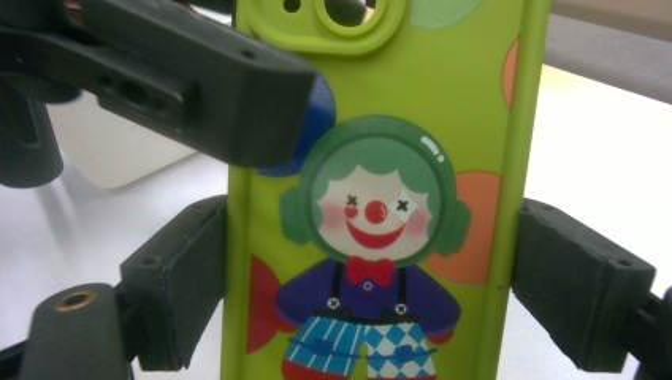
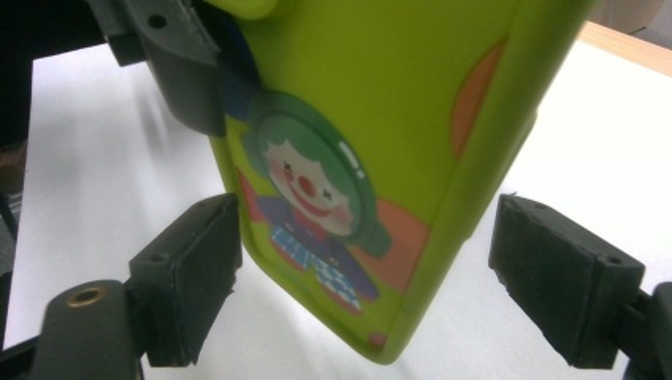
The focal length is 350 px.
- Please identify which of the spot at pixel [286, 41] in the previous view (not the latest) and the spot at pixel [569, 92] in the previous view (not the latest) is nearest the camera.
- The spot at pixel [286, 41] in the previous view (not the latest)
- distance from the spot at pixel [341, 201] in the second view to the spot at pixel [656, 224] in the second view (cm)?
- 22.9 cm
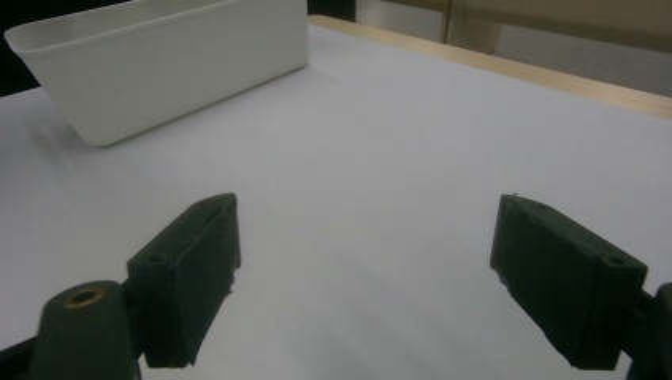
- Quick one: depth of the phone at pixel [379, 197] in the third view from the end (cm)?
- 7.6 cm
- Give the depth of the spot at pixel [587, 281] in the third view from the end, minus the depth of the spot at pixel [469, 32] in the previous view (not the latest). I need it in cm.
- 2.5 cm
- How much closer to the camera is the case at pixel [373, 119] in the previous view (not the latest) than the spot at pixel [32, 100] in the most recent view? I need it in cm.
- 35.9 cm
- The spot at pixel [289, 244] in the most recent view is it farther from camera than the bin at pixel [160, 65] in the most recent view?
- Nope
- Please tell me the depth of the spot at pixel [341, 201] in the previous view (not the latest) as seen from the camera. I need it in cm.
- 6.7 cm
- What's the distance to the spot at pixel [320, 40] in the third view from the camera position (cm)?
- 49.9 cm
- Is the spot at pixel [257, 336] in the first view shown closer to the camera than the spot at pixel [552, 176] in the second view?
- Yep
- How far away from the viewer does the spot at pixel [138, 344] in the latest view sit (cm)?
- 6.5 cm
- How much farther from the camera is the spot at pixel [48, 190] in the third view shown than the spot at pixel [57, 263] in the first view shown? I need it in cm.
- 6.5 cm
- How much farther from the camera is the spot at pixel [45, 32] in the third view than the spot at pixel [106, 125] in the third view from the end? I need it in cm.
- 10.0 cm
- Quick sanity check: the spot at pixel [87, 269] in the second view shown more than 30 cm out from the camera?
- Nope
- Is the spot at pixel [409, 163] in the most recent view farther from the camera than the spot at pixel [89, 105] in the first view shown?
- Yep
